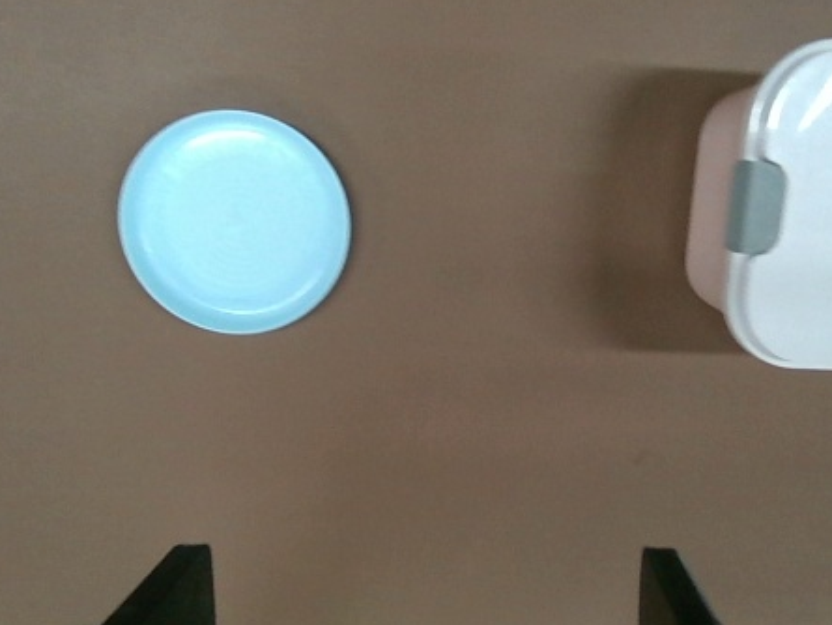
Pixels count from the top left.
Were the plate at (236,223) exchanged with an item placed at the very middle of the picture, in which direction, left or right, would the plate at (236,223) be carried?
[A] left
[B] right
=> [B] right
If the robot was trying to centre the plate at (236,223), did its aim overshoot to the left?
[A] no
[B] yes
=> [A] no
